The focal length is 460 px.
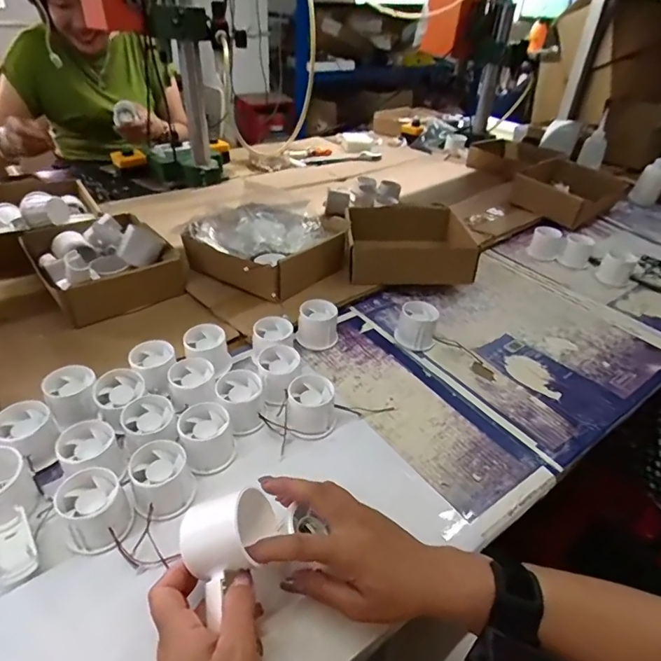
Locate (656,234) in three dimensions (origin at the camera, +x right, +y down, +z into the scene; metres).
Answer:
(0.729, -0.215, 1.036)

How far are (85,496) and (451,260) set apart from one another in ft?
1.906

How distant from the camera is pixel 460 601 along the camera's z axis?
1.105 ft

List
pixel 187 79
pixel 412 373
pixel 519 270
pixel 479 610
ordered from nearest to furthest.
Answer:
1. pixel 479 610
2. pixel 412 373
3. pixel 519 270
4. pixel 187 79

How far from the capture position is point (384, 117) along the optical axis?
5.389 feet

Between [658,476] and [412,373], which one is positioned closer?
[412,373]

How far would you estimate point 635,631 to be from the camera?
0.331 meters

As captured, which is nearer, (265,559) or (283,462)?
(265,559)

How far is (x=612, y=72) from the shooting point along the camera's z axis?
5.578 ft

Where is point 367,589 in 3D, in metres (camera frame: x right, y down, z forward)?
(0.027, 0.189, 0.337)

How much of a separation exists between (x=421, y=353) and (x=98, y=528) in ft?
1.418

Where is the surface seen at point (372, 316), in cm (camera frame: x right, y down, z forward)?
(6.6, -2.2, 72.3)

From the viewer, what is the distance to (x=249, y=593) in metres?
0.326

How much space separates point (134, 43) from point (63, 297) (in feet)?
3.250

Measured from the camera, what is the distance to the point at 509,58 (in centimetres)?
134.7

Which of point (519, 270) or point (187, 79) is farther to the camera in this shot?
point (187, 79)

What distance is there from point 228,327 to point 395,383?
250mm

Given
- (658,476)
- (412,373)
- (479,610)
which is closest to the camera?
(479,610)

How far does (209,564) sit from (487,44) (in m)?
1.593

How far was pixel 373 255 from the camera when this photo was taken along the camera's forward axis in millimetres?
739

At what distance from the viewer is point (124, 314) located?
0.695 meters

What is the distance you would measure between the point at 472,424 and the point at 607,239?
68.3 cm

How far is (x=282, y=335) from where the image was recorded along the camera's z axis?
60.4cm
